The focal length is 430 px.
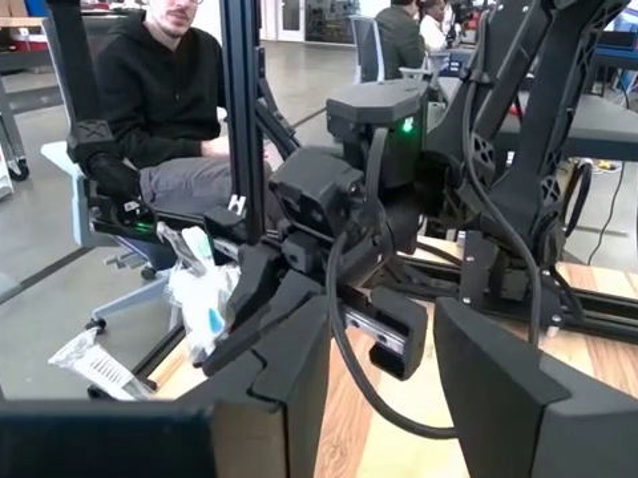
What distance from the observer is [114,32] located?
4.150 feet

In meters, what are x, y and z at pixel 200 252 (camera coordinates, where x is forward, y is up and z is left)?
(0.342, -0.011, 0.092)

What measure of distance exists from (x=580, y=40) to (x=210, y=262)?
38.2cm

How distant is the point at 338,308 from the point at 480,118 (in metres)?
0.203

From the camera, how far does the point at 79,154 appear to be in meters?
0.656

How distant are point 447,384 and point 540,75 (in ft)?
1.358

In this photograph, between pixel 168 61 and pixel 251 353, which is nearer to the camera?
pixel 251 353

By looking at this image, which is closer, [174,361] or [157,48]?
[174,361]

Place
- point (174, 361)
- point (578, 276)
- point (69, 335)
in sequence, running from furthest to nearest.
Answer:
point (69, 335)
point (578, 276)
point (174, 361)

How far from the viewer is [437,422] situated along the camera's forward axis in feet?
1.328

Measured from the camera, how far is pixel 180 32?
1.302m

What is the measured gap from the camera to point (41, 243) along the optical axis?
7.500 feet

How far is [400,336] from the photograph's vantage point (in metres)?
0.247

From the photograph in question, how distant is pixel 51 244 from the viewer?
7.505ft

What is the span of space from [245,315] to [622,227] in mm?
3129

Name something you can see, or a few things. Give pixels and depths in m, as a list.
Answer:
- table (628, 348): 0.495 m

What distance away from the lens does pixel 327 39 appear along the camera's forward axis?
4.797 metres

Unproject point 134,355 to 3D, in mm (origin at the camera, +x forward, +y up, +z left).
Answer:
(1610, -428, 674)
